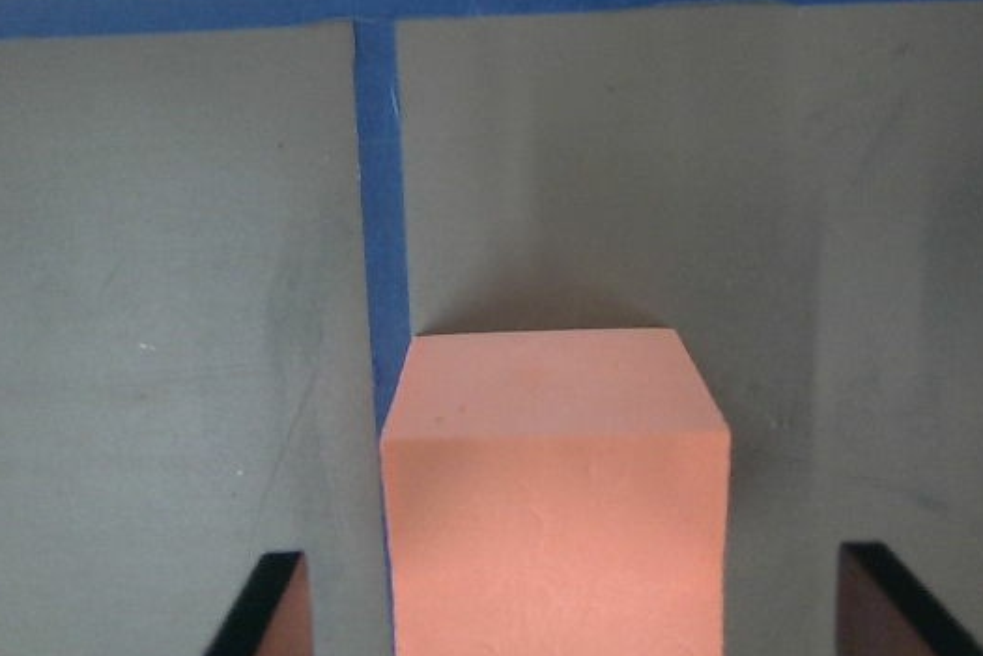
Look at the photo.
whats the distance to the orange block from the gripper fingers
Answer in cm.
2.4 centimeters.

